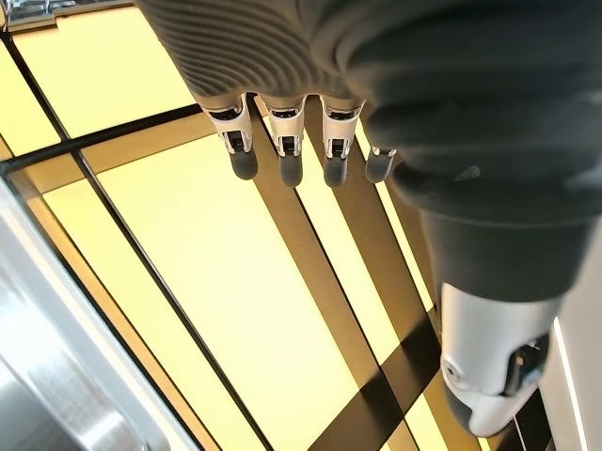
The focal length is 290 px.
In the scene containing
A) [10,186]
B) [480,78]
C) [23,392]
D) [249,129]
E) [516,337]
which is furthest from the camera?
[10,186]

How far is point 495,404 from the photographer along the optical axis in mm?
83

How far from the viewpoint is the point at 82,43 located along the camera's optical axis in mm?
350

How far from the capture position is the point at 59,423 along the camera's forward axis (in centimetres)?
23.1

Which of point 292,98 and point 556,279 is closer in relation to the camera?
point 556,279

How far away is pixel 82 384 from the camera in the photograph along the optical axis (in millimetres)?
251

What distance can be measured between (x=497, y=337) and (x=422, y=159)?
0.047 metres

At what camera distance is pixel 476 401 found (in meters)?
0.085

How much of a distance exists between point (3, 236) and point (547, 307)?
1.142 ft

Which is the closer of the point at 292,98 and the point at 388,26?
the point at 388,26

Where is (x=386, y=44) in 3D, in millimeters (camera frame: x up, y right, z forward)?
(34, 14, 51)

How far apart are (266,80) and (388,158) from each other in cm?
9.7

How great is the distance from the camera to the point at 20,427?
0.220 m

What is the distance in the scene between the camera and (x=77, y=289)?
310 millimetres

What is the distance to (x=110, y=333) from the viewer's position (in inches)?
12.73

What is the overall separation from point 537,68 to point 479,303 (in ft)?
0.156

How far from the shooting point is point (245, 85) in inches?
3.43

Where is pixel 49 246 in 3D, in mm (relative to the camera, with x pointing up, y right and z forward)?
(-4, -268, 306)

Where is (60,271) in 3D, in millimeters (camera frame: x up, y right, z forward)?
(-29, -253, 303)

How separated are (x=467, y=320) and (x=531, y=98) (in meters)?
0.050

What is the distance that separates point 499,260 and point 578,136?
0.025 metres

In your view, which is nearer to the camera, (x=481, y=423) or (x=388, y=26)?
(x=388, y=26)

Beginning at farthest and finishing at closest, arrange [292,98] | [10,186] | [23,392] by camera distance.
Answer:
[10,186] > [23,392] > [292,98]
